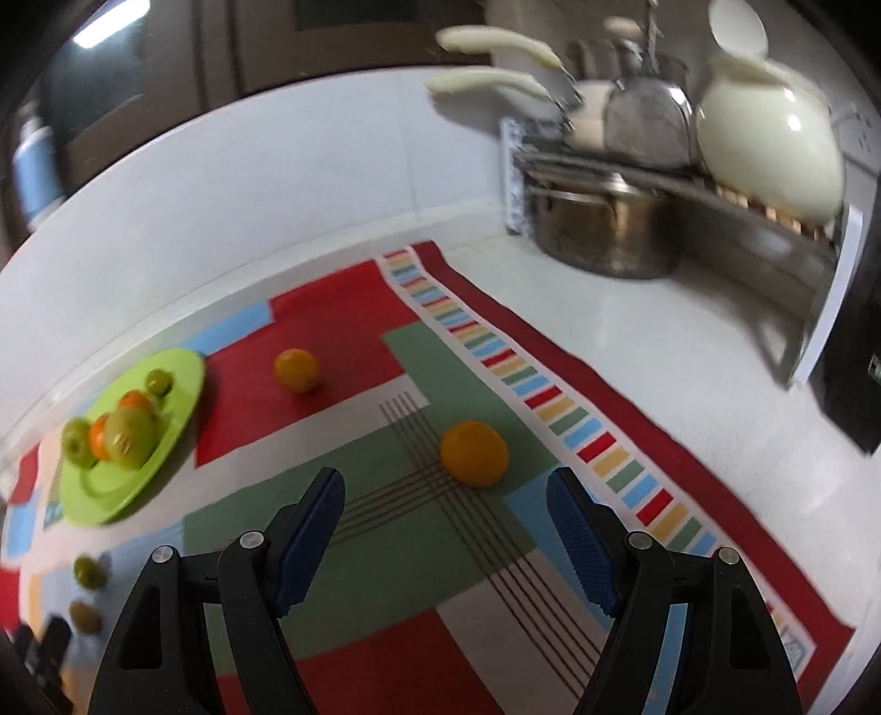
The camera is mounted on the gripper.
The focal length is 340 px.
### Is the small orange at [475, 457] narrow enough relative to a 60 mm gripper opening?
yep

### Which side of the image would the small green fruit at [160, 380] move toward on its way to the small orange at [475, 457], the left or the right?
right

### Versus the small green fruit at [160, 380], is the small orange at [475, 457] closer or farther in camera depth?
closer

